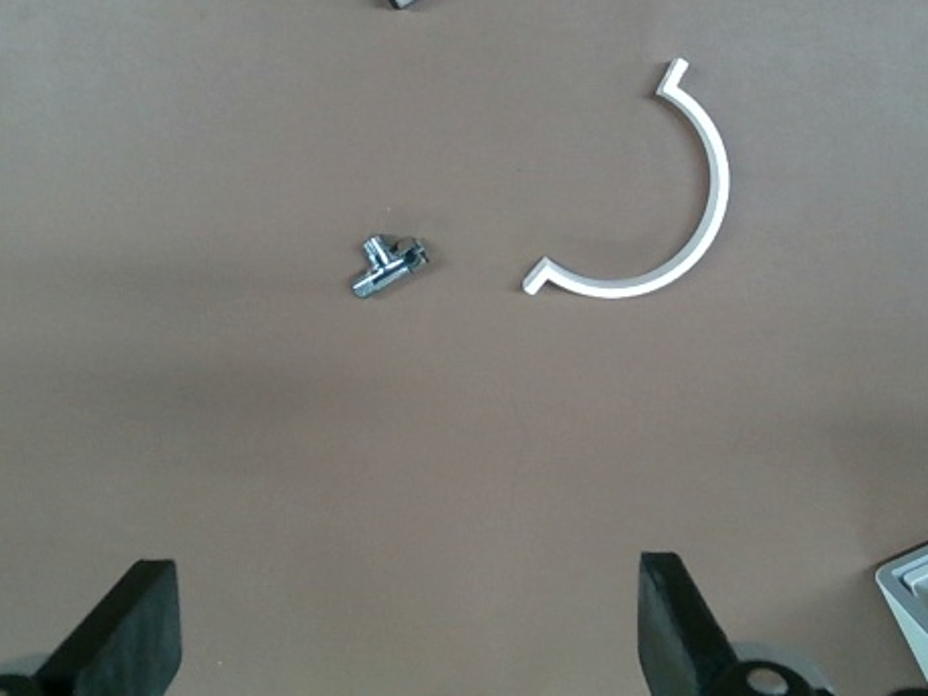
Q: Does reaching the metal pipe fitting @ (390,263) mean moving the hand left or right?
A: Left
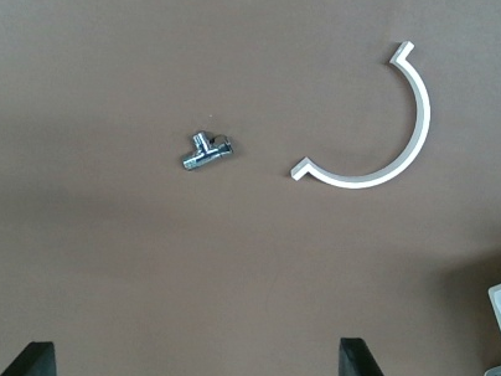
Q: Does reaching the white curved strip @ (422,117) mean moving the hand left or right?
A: Right
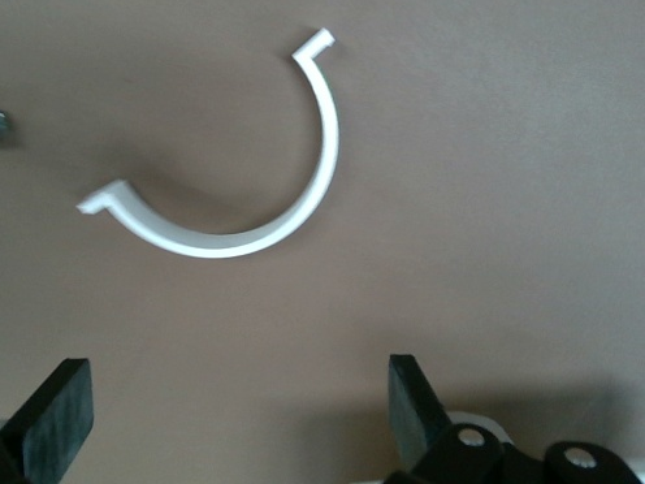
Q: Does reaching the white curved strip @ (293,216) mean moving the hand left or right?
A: Right
